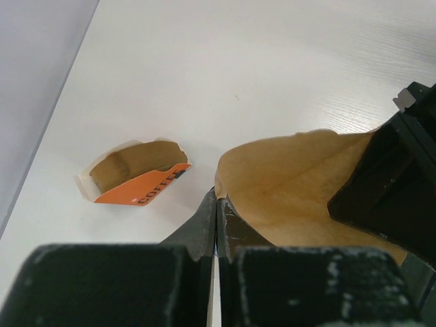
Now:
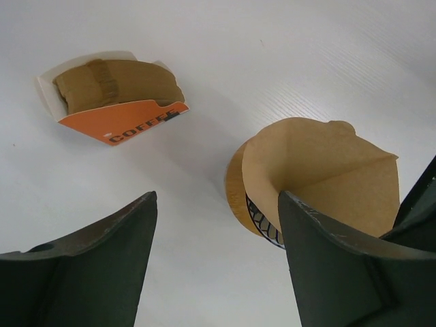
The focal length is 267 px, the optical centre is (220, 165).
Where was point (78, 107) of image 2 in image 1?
[104, 188]
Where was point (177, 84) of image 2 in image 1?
[180, 148]
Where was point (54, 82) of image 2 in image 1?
[90, 175]
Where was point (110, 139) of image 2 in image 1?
[138, 202]
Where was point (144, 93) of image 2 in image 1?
[149, 166]
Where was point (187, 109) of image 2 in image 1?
[189, 165]
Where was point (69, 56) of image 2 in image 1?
[105, 147]
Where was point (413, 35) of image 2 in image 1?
[369, 51]
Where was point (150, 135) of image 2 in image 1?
[168, 191]
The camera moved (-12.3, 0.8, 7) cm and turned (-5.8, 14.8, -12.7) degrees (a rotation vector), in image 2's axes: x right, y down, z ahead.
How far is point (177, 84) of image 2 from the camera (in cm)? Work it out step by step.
In image 1: (180, 148)
Lens distortion: small
With the camera's turn undone = (180, 148) rotated by (5.8, -14.8, 12.7) degrees = (113, 101)
Disparity in x = 113 - 177 = -64 px
Pixels from centre = 113 - 220 = -107 px
Depth = (focal length * move right - pixels from centre * move ahead) / disparity = (267 * (-12.3) - (-107) * 7) / (-64) = (-3284.1 - (-749)) / (-64) = -2535.1 / (-64) = 39.6 cm
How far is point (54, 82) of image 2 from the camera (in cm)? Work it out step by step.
In image 1: (90, 175)
Lens distortion: small
With the camera's turn undone = (90, 175) rotated by (5.8, -14.8, 12.7) degrees = (-7, 104)
Disparity in x = -7 - 54 = -61 px
Pixels from centre = -7 - 220 = -227 px
Depth = (focal length * move right - pixels from centre * move ahead) / disparity = (267 * (-12.3) - (-227) * 7) / (-61) = (-3284.1 - (-1589)) / (-61) = -1695.1 / (-61) = 27.8 cm
